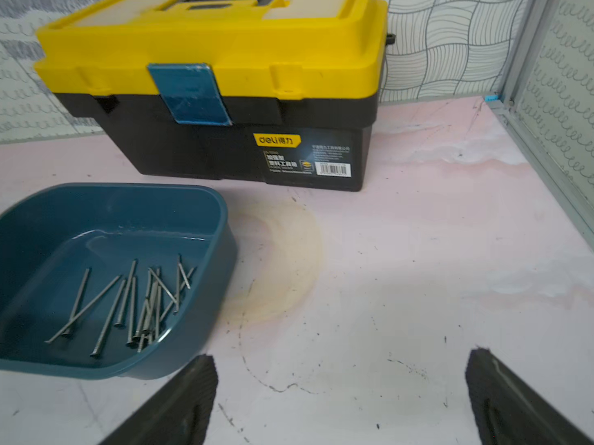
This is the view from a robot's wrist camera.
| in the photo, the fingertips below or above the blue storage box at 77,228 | below |
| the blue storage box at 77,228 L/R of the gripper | left |
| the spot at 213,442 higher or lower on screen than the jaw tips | lower |
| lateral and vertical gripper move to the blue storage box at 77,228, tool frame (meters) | left 0.31 and down 0.08 |
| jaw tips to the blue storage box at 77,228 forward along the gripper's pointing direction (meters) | 0.22 |
